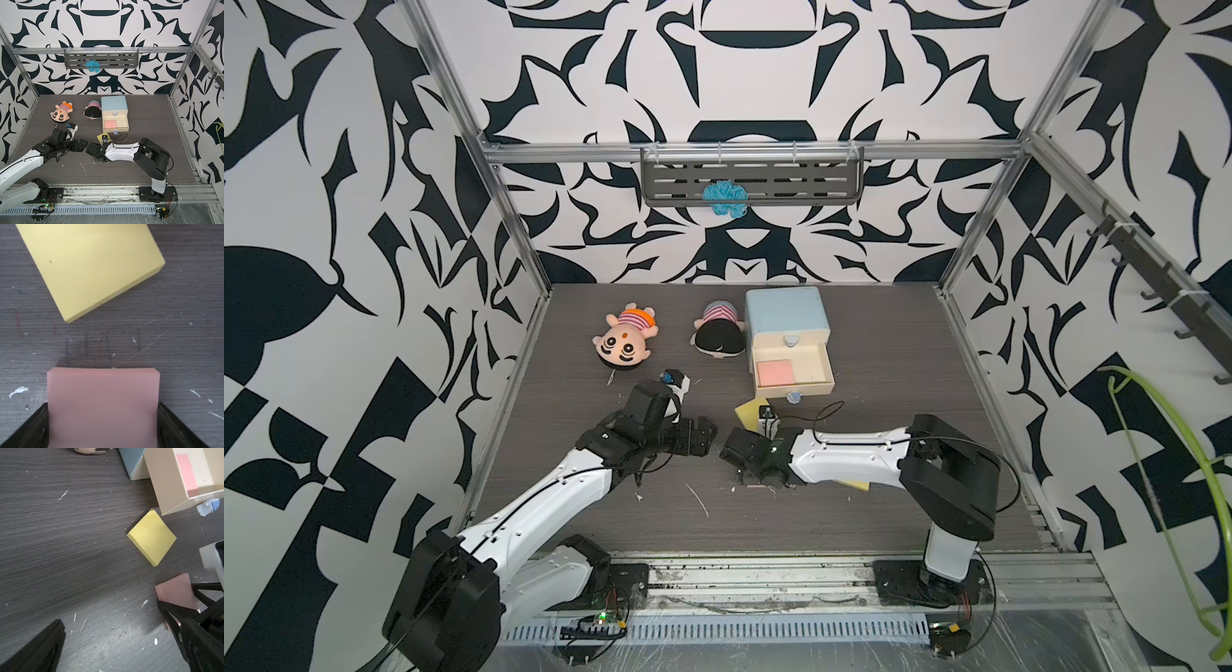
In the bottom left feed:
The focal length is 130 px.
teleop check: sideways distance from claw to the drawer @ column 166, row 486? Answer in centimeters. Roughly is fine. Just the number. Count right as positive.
+7
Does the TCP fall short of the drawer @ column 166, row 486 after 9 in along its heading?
nope
